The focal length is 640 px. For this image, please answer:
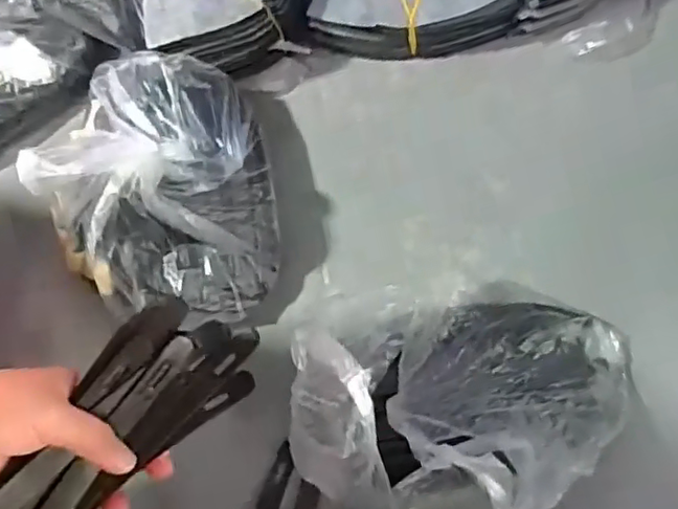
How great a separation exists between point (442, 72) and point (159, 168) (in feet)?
0.89

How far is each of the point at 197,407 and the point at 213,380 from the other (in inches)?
0.75

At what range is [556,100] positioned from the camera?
57.7 centimetres

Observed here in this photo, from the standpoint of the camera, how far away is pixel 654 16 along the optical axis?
0.57 meters

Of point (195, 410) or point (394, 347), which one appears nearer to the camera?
point (195, 410)

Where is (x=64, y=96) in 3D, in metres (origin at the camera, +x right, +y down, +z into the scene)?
(-0.238, -0.136, 0.546)

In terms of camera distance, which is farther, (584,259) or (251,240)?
(584,259)

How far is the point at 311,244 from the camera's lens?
1.701 ft

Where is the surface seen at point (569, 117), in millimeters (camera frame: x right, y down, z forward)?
(208, -123, 588)

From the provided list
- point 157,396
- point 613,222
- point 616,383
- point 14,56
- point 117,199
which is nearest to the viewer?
point 157,396

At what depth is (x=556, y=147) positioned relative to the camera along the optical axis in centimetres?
59.6

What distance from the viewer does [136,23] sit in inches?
21.59

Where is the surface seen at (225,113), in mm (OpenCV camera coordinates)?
(-91, -112, 506)

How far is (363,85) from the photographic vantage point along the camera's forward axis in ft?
1.85

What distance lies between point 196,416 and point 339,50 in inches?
13.65

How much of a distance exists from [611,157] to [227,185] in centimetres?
36.5

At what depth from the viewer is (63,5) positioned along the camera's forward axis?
52.0 cm

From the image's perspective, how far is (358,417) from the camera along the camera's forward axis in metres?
0.29

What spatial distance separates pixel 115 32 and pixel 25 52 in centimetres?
7.6

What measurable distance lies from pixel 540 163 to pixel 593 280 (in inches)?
5.38

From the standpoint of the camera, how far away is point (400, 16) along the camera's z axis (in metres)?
0.54

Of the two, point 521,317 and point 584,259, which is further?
point 584,259

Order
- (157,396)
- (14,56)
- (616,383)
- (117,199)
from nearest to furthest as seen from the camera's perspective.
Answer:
(157,396) < (117,199) < (616,383) < (14,56)
